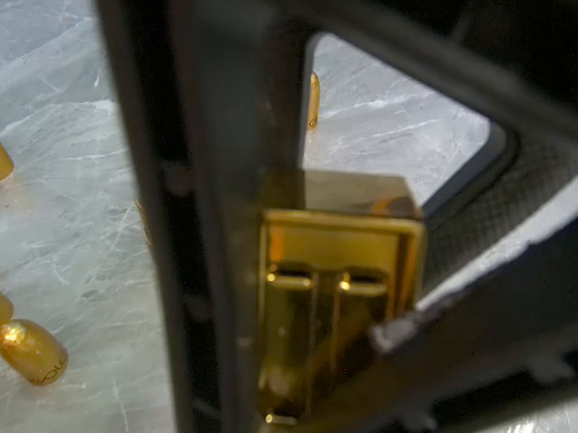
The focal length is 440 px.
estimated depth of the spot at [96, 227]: 11 inches.
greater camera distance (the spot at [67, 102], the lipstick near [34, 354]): The spot at [67, 102].
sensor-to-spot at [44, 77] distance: 13 inches.
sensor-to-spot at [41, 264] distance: 10 inches.
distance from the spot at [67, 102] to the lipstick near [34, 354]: 7 inches.
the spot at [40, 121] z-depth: 12 inches.
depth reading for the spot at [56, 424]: 8 inches.
